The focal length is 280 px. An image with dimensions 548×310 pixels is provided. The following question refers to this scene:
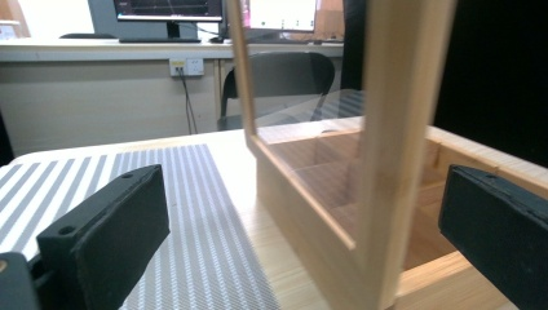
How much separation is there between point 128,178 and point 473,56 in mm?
1188

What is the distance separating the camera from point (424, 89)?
96mm

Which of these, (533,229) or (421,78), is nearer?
(533,229)

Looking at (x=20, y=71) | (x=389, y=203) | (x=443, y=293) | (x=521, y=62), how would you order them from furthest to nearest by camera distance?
(x=20, y=71) → (x=521, y=62) → (x=443, y=293) → (x=389, y=203)

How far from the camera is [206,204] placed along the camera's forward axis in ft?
1.14

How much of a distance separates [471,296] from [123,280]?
222 mm

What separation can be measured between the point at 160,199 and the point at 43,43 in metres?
1.71

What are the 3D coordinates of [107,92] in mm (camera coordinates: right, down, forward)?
(-842, -317, 1419)

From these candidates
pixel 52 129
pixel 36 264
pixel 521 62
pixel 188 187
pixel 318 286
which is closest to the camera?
pixel 36 264

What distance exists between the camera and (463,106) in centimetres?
101.9

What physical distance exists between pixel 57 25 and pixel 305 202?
14.430 ft

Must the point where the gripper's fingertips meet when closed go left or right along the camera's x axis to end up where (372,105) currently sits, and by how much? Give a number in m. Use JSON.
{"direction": "right", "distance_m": 0.030}

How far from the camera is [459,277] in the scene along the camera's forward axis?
170 millimetres

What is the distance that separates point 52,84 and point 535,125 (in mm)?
1918

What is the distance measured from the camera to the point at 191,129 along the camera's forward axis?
163.9cm

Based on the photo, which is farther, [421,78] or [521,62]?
[521,62]

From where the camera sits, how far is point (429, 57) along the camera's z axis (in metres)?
0.09

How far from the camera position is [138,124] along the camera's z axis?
152.3 cm

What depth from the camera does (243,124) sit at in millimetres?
316

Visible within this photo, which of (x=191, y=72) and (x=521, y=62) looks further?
(x=191, y=72)

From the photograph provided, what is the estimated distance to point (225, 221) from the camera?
31.6 cm

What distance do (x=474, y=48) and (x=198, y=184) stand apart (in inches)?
41.24

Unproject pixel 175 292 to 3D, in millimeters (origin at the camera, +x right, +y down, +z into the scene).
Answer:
(-81, 115, 232)

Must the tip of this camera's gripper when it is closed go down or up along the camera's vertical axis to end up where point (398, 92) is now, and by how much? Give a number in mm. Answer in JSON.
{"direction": "up", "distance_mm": 29}

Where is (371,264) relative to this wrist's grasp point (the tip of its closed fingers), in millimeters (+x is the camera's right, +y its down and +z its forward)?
(39, 49, 29)

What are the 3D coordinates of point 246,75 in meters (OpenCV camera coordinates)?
(-0.027, -0.079, 0.280)

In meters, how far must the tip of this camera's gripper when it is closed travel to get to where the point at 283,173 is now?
0.13
